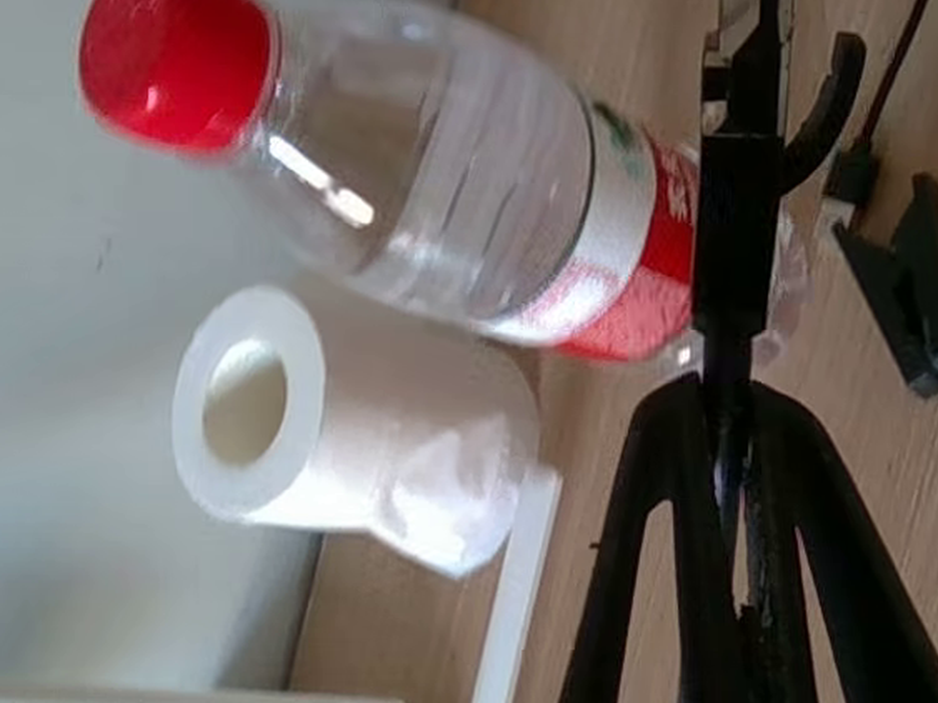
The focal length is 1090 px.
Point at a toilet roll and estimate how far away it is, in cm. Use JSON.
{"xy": [350, 418], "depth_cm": 34.0}
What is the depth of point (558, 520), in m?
0.400
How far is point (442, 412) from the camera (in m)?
0.369
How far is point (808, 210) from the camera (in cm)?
35.6
